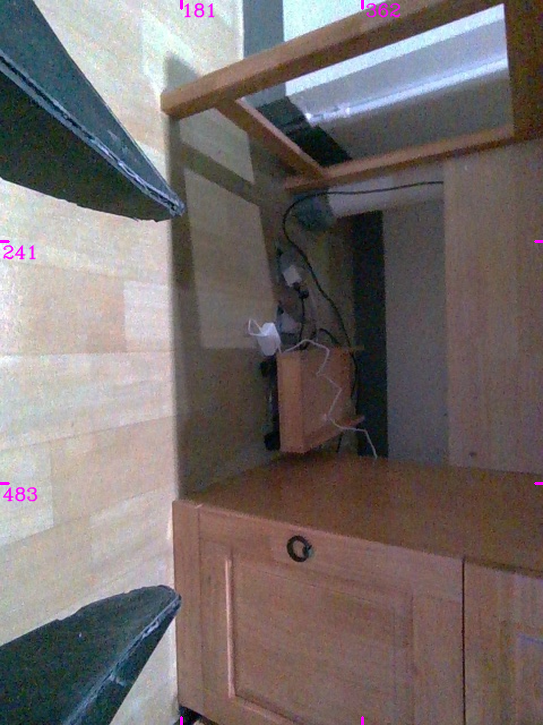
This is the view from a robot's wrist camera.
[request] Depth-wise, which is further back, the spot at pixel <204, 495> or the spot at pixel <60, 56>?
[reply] the spot at pixel <204, 495>
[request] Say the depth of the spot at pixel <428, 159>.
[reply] 108.1 cm
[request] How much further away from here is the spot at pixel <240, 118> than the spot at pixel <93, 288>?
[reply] 20.5 cm
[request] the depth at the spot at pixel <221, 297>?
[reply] 101.5 cm
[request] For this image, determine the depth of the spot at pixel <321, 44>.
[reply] 68.8 cm
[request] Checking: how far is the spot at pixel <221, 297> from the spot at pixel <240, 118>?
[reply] 37.5 cm
